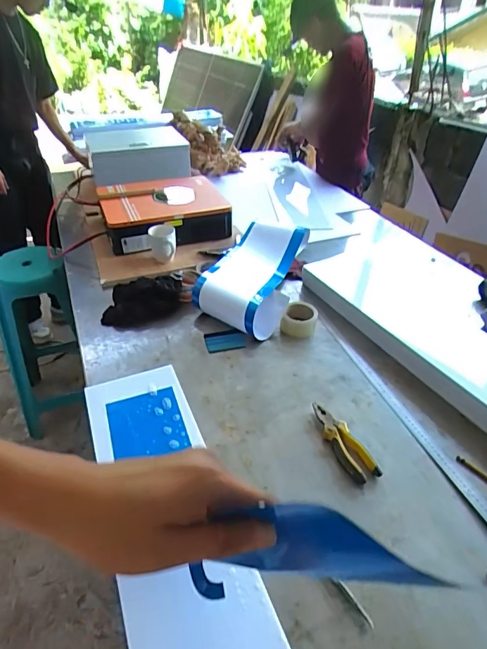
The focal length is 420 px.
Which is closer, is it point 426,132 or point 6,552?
point 6,552

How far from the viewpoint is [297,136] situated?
2.009 metres

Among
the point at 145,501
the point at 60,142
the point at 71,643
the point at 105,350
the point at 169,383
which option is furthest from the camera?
the point at 60,142

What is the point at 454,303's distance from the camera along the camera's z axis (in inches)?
81.28

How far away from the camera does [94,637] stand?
1.202 m

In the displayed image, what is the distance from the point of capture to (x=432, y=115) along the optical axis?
202.0 cm

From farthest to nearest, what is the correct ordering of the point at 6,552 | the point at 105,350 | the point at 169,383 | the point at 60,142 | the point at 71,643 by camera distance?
the point at 60,142
the point at 6,552
the point at 71,643
the point at 105,350
the point at 169,383

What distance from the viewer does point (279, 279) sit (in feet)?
4.132

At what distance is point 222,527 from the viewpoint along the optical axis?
0.798 feet

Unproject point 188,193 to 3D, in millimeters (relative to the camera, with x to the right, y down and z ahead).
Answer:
(-208, -497, 1595)

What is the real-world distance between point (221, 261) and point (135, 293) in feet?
0.875

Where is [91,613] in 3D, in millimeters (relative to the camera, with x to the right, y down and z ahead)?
(-453, 858, 1245)

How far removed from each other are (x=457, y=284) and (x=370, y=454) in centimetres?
154.0

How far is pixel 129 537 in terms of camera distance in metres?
0.237

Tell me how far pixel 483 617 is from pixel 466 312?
1704mm

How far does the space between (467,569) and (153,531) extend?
634 mm

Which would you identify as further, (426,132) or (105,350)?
(426,132)

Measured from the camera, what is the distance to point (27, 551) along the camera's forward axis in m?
1.336

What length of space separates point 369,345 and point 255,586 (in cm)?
62.3

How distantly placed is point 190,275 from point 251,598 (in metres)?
0.856

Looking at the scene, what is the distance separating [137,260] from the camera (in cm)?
134.0

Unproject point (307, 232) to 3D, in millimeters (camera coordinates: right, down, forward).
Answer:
(216, -311, 1420)

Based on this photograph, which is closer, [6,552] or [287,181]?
[6,552]
